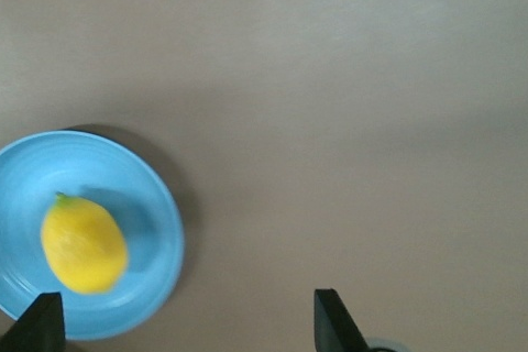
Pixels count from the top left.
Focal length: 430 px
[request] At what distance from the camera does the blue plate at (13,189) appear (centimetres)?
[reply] 38.3 cm, roughly.
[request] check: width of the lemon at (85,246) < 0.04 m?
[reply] no
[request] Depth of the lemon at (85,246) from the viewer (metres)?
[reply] I'd say 0.335 m.
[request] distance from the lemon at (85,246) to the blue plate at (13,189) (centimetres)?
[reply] About 10.1 cm.
